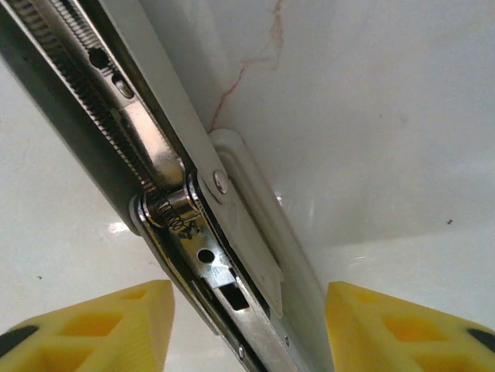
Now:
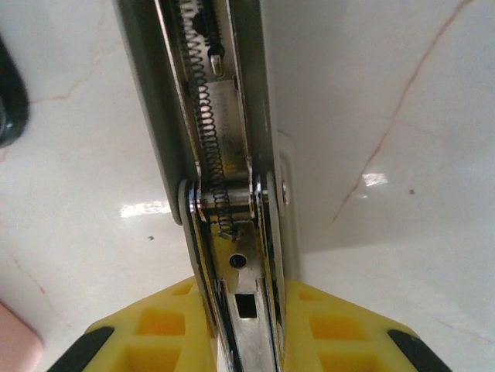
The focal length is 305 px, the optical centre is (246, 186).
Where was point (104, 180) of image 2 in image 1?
out of view
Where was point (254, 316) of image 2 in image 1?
moved
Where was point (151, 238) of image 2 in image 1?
[40, 277]
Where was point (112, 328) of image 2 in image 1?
on the gripper
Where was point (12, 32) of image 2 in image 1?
out of view
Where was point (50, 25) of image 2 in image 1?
out of view
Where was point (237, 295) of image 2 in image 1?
moved
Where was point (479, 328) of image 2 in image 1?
hidden
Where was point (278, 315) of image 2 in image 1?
on the gripper
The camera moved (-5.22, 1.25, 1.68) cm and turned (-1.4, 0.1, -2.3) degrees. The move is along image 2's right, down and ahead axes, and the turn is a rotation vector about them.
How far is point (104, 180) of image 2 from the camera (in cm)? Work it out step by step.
Match in image 1: out of view, so can't triangulate
Depth ≈ 9.6 cm
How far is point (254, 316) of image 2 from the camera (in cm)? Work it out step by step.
Match in image 1: it moved, so can't triangulate
Depth ≈ 8.5 cm
